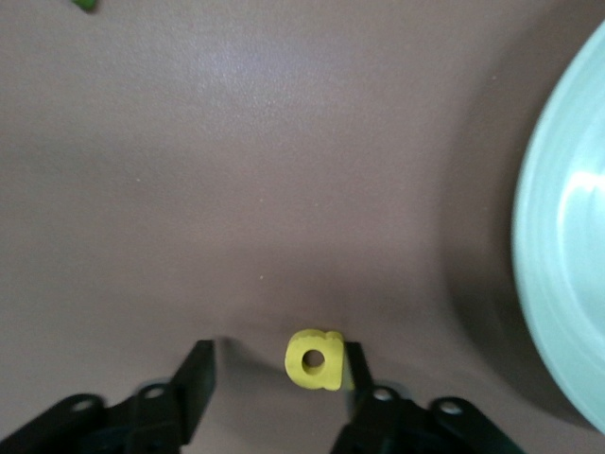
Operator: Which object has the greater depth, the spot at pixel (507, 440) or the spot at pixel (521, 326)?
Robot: the spot at pixel (521, 326)
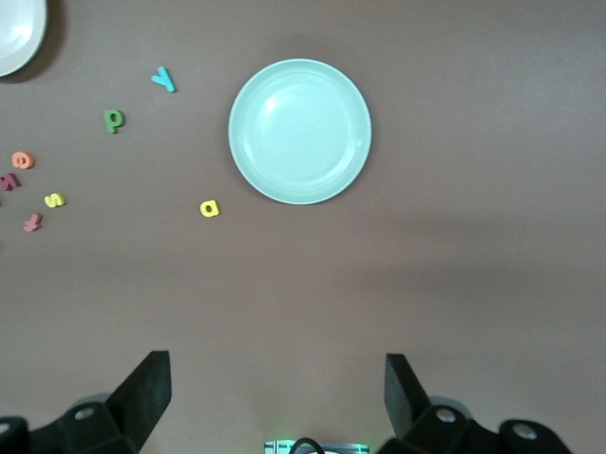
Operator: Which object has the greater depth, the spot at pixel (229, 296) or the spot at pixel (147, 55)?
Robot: the spot at pixel (229, 296)
